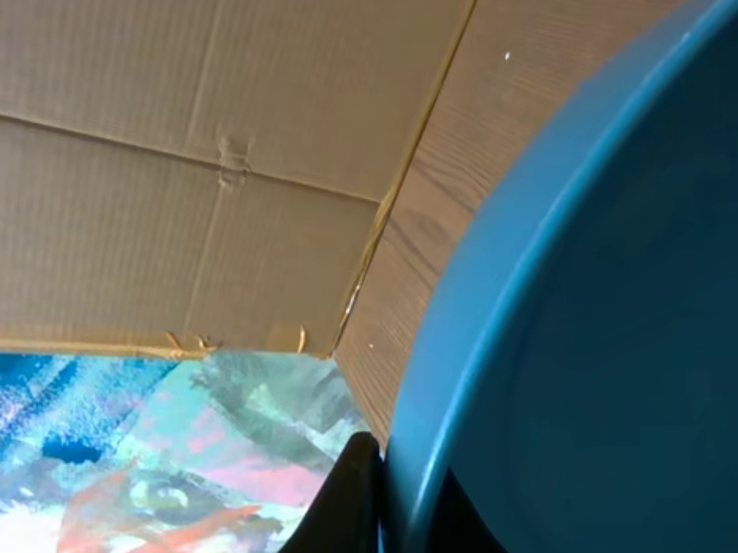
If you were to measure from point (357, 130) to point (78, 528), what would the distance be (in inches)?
24.01

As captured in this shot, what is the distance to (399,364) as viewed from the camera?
526 millimetres

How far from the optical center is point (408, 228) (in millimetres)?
546

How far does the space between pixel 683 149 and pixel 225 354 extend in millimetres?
603

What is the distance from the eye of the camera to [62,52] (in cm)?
41.7

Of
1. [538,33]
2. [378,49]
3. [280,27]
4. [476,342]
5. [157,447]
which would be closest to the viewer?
[476,342]

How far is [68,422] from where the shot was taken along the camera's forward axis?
593 mm

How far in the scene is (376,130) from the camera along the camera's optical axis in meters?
0.55

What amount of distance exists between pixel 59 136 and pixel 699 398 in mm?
494

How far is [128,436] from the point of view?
634 millimetres

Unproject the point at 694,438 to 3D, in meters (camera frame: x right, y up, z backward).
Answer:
(0.088, -0.044, -0.133)

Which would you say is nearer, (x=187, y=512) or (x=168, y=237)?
(x=168, y=237)

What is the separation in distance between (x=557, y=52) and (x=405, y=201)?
8.66 inches

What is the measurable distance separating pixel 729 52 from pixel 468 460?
0.288ft

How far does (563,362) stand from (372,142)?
0.47 m

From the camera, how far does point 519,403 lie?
10.9 cm

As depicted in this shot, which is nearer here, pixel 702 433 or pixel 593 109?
pixel 593 109

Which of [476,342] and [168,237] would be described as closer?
[476,342]

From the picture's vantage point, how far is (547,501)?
119mm

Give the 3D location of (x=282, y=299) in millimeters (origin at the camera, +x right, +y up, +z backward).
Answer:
(-102, -27, -614)

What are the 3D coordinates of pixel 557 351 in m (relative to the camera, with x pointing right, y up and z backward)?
(0.041, -0.016, -0.110)

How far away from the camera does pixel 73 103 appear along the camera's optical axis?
17.16 inches

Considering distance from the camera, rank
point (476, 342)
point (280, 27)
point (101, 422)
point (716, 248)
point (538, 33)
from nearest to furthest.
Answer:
point (476, 342) → point (716, 248) → point (538, 33) → point (280, 27) → point (101, 422)
